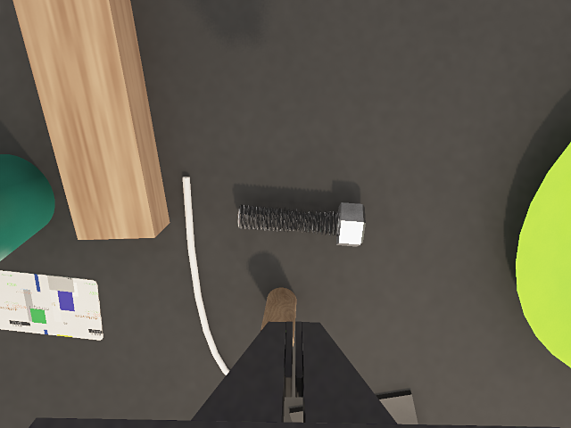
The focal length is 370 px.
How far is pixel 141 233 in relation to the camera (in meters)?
0.23

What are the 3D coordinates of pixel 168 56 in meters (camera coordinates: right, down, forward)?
(-0.069, -0.092, 0.218)

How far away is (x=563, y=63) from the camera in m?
0.21

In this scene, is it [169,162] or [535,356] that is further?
[535,356]

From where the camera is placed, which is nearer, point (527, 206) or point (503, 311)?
point (527, 206)

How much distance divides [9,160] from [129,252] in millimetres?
93

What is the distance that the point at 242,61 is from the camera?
0.22m

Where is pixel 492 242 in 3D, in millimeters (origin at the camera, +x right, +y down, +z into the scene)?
(136, 18, 244)

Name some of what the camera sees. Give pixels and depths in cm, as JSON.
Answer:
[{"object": "bolt", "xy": [332, 224], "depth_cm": 23.0}, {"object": "block", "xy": [96, 114], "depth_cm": 20.7}, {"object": "cylinder", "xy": [280, 308], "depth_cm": 24.3}, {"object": "card", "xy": [50, 305], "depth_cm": 28.4}]

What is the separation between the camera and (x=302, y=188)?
0.24 metres

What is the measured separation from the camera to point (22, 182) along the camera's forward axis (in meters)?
0.23

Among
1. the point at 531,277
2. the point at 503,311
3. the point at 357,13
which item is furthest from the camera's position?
the point at 503,311

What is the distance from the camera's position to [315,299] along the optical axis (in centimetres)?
26.8

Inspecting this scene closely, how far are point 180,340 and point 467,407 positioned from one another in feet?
0.76

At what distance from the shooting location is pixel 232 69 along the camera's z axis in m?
0.22

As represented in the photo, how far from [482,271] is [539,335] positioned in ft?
0.17

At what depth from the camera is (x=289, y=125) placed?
0.746 ft

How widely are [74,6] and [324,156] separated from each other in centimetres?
15.5
